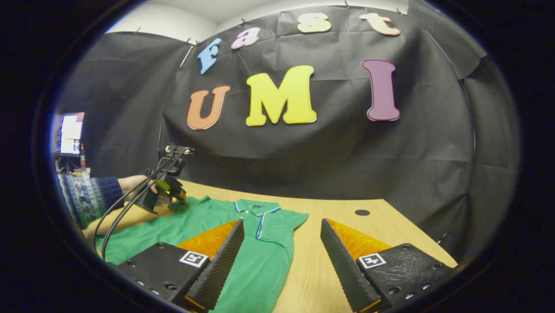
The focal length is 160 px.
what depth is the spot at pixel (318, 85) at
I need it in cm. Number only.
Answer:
59.8
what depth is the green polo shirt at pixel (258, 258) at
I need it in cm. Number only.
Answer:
25.9
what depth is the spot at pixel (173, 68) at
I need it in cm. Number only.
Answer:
91.4
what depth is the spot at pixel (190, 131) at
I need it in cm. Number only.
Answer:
85.9
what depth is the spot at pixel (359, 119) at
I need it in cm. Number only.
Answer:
54.6
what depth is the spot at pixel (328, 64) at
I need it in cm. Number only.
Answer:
57.0
